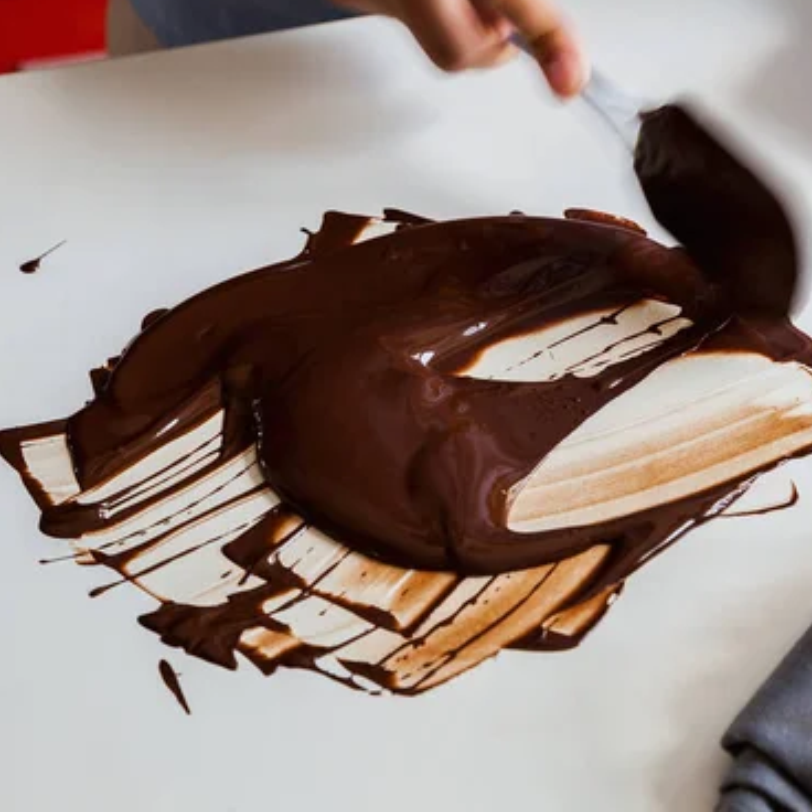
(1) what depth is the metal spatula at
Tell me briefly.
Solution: The metal spatula lies at roughly 0.921 meters from the camera.
